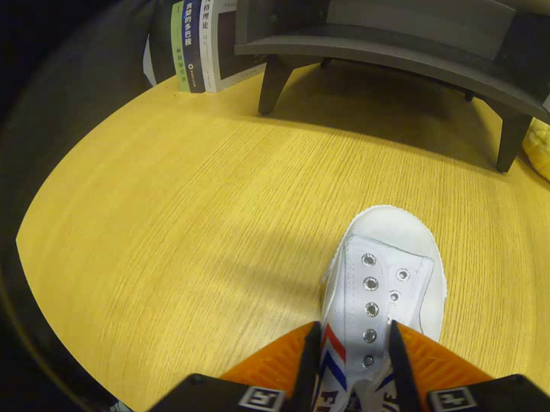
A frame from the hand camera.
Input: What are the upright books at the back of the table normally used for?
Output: Reading.
Input: Say the depth of the point at (463, 94). A rough figure will do.
Output: 373 mm.
Input: How much distance separates the camera from the point at (202, 377)? A rough figure will do.
Output: 75 mm.
Input: I'm trying to tell which is farther from the camera, the point at (227, 158) or the wooden tabletop @ (170, 235).
Output: The point at (227, 158).
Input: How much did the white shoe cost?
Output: Can't tell from the photo.
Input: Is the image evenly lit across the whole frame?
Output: No, the table is brightly lit while the left edge and corners are very dark.
